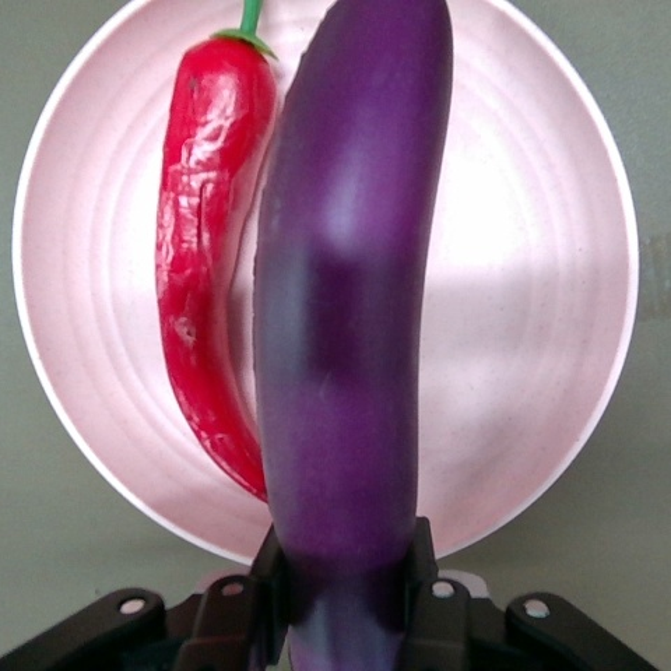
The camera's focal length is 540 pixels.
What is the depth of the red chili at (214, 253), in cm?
17.6
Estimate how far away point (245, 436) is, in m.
0.192
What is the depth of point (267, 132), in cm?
16.9
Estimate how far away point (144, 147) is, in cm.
17.9
